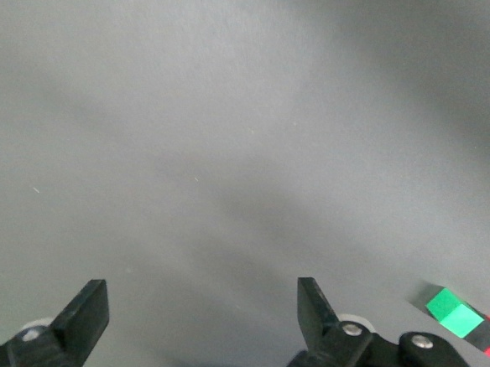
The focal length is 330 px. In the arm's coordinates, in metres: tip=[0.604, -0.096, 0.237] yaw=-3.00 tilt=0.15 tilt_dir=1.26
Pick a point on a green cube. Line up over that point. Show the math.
Green cube: at (453, 313)
Spot straight below the gripper: (228, 185)
Offset right in the image ≈ 0.276 m
Offset up in the image ≈ -0.160 m
Image right, in the arm's axes = (cos(yaw), sin(yaw)) = (cos(-3.00), sin(-3.00)) = (-0.990, -0.141)
Image up, in the arm's axes = (-sin(yaw), cos(yaw)) = (0.141, -0.990)
Move = offset right * image right + offset up * image up = 0.276 * (-0.990, -0.141) + (-0.160) * (0.141, -0.990) = (-0.296, 0.119) m
Goal = tip + move = (0.604, -0.096) + (-0.296, 0.119) = (0.308, 0.023) m
Length of the move = sqrt((-0.296)^2 + 0.119^2) = 0.319 m
Already lined up (within 0.02 m)? 0.319 >= 0.02, so no
